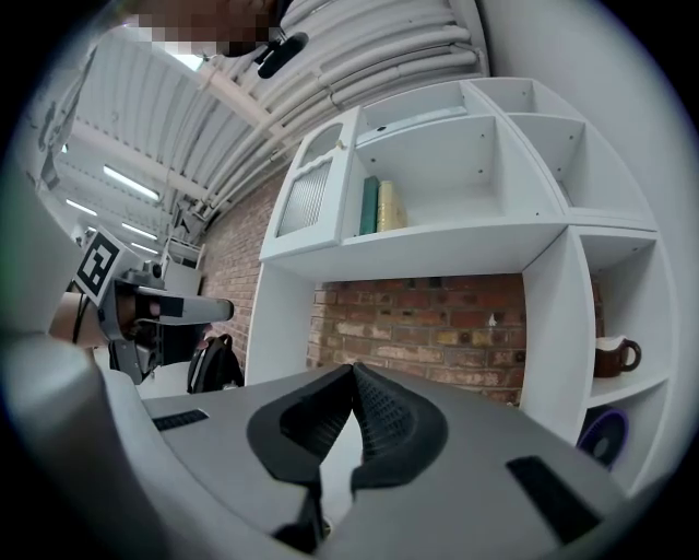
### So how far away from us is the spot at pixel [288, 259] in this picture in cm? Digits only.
45.9

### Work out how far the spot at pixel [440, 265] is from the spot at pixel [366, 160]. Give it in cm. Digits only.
39.6

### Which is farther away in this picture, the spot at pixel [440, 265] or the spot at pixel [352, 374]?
spot at pixel [440, 265]

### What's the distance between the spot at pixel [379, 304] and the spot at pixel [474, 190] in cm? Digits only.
54.0

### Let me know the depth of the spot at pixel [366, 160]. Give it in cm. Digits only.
45.7

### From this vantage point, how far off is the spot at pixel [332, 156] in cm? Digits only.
44.4

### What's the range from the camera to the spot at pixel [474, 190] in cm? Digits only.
45.4

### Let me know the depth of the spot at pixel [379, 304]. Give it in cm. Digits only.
61.3

